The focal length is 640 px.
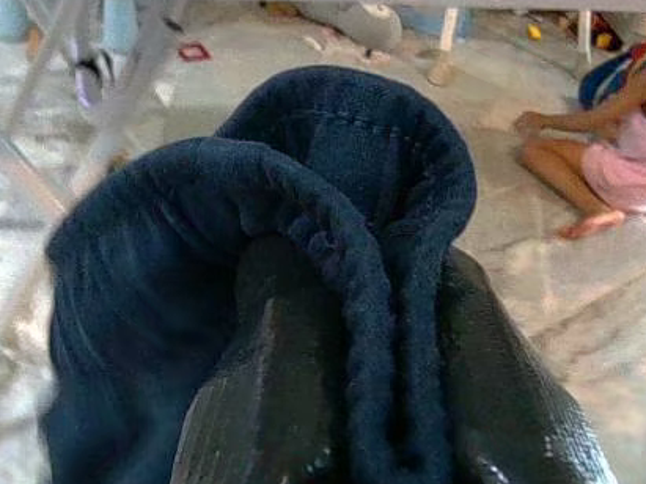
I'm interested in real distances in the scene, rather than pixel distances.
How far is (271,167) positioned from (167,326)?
0.037 metres

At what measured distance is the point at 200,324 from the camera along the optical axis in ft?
0.337

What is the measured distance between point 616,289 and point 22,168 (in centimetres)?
109.7

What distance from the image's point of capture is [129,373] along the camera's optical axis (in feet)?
0.356

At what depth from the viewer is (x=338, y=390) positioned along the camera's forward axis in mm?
61

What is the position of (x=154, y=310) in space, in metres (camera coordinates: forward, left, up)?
(0.103, 0.027, -0.011)

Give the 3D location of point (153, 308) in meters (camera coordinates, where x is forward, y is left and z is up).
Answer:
(0.103, 0.027, -0.011)

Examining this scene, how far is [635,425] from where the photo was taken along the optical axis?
1.029 m

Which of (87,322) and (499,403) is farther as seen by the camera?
(87,322)

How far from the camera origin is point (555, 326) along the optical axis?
1147mm

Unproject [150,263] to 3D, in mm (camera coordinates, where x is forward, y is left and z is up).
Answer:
(98, 27, -3)

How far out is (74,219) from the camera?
0.101 m

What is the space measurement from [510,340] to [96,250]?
0.065m

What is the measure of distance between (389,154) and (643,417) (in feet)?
3.684

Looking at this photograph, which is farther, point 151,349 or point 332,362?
point 151,349

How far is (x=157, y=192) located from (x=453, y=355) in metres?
0.050

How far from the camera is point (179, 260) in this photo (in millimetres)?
97

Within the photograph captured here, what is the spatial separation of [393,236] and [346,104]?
2.3 centimetres

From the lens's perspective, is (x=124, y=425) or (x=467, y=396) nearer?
(x=467, y=396)

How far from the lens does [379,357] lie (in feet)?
0.202

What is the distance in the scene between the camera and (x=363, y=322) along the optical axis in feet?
0.210
